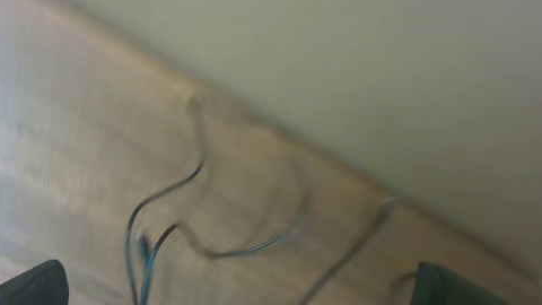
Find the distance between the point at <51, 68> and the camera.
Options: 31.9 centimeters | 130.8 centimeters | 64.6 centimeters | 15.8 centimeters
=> 31.9 centimeters
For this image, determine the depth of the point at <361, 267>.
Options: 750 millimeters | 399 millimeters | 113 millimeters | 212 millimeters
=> 399 millimeters
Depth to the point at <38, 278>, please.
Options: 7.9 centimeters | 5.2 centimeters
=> 7.9 centimeters
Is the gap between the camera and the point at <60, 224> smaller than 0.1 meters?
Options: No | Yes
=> No
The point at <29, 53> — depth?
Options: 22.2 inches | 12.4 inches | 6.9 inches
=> 12.4 inches
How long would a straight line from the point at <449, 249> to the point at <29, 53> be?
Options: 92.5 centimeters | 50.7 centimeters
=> 50.7 centimeters
